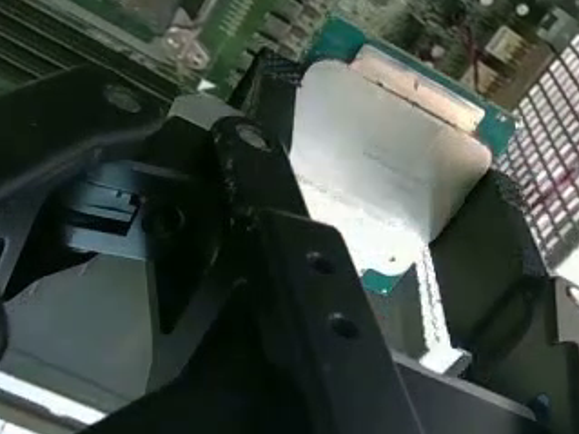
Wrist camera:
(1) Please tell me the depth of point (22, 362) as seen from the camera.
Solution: ~231 mm
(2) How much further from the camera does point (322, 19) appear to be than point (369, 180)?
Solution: ~157 mm
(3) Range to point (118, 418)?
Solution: ~71 mm
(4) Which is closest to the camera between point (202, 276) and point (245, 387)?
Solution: point (245, 387)
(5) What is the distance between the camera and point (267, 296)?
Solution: ~85 mm
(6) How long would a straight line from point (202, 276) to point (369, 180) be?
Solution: ~56 mm
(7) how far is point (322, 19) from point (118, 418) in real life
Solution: ~260 mm
